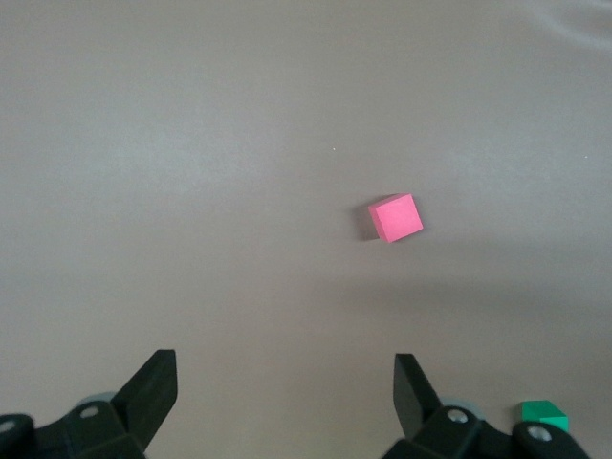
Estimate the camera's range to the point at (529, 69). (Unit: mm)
Looks like 613 millimetres.
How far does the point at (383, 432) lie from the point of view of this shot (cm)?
67.8 centimetres from the camera.
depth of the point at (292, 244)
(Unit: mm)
634 millimetres from the camera.
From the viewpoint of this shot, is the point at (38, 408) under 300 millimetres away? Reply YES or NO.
NO
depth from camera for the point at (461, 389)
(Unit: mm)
Looks like 672 millimetres.
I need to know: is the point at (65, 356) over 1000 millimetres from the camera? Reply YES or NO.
NO
